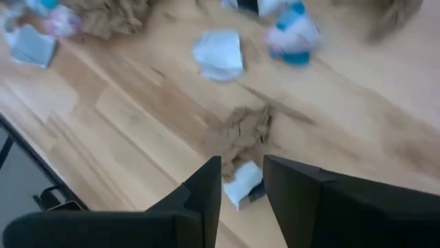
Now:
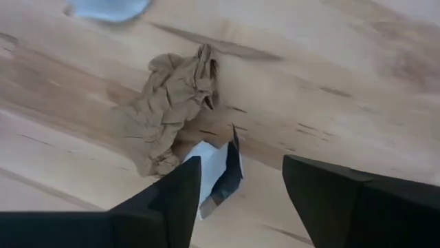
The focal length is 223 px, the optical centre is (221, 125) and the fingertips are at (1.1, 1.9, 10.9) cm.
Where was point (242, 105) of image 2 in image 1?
[283, 145]
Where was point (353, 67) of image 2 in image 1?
[365, 140]
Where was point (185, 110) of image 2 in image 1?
[247, 140]
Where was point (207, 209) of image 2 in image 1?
[243, 204]
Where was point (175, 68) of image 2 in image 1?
[247, 115]
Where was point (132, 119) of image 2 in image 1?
[215, 137]
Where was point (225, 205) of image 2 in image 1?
[255, 204]
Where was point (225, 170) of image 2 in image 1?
[261, 181]
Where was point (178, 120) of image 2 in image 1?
[241, 145]
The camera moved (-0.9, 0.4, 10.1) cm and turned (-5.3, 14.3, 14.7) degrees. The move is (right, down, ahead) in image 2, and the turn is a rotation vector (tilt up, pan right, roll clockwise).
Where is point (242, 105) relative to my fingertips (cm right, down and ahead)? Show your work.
In image 1: (283, 145)
Lens distortion: small
With the camera's turn undone = (283, 145) rotated by (5.3, -14.3, -14.7) degrees = (227, 115)
Shift in x = 227 - 242 = -15 px
Pixels from centre = 227 - 221 = 6 px
Depth = (focal length · move right - pixels from centre · move ahead) / shift = (223 · (-0.9) - 6 · 10.1) / (-15) = (-200.7 - 60.6) / (-15) = -261.3 / (-15) = 17.4 cm
Right of the camera = (x - centre x) · depth / focal length = (242 - 221) · 17.4 / 223 = 1.6 cm
Down from the camera = (y - centre y) · depth / focal length = (105 - 125) · 17.4 / 223 = -1.6 cm
Offset = (right, down, depth) - fingertips = (1.6, -1.6, 17.4) - (1.1, 1.9, 10.9) = (0.5, -3.5, 6.5) cm
Would the fingertips close on that exact spot? no
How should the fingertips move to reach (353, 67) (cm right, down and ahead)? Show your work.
In image 1: (365, 140)
Lens distortion: small
With the camera's turn undone = (365, 140) rotated by (5.3, -14.3, -14.7) degrees = (294, 93)
Shift in x = 294 - 353 = -59 px
Pixels from centre = 294 - 221 = 73 px
Depth = (focal length · move right - pixels from centre · move ahead) / shift = (223 · (-0.9) - 73 · 10.1) / (-59) = (-200.7 - 737.3) / (-59) = -938 / (-59) = 15.9 cm
Right of the camera = (x - centre x) · depth / focal length = (353 - 221) · 15.9 / 223 = 9.4 cm
Down from the camera = (y - centre y) · depth / focal length = (67 - 125) · 15.9 / 223 = -4.1 cm
Offset = (right, down, depth) - fingertips = (9.4, -4.1, 15.9) - (1.1, 1.9, 10.9) = (8.3, -6.0, 5.0) cm
Would the fingertips close on that exact spot? no
